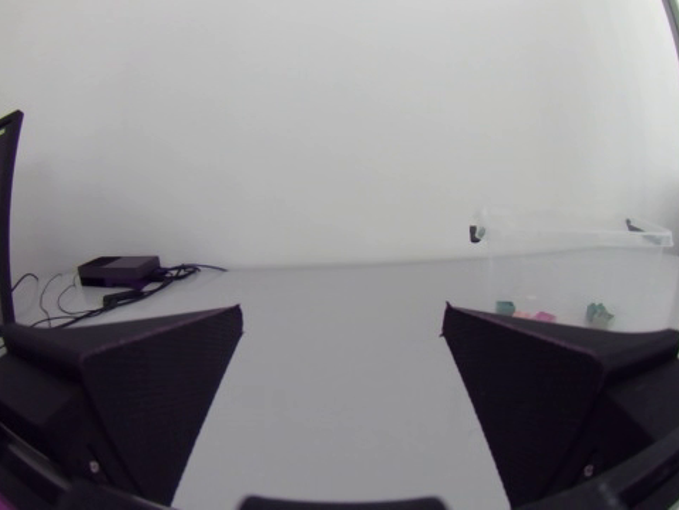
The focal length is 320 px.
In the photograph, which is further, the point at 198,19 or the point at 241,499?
the point at 198,19

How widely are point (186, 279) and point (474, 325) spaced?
794mm

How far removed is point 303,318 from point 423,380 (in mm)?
251

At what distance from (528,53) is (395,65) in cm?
39.4

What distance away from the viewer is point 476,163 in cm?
72.9

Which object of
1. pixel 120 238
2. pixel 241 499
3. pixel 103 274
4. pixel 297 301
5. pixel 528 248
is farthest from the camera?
pixel 120 238

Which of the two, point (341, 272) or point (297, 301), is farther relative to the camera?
point (341, 272)

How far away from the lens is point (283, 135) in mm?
717

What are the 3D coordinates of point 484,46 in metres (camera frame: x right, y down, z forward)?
(0.376, -0.530, 0.636)

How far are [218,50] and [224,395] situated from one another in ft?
2.523

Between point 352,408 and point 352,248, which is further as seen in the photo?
point 352,248

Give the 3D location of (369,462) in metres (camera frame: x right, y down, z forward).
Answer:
(0.027, 0.188, 0.246)

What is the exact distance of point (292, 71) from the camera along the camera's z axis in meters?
0.672

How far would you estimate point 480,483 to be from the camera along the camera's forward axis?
20.2cm

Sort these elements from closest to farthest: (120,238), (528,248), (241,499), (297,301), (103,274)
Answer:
(241,499) → (528,248) → (297,301) → (103,274) → (120,238)

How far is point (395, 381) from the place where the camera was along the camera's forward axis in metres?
0.364

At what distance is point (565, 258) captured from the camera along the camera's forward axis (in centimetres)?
30.9

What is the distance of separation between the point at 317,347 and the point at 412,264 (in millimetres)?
421

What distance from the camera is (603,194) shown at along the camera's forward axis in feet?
2.426

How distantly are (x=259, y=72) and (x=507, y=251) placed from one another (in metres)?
0.676

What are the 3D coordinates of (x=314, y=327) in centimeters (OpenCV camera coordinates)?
(-4.0, 11.8, 50.8)

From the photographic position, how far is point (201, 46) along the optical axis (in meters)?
0.646

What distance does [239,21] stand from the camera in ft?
2.061
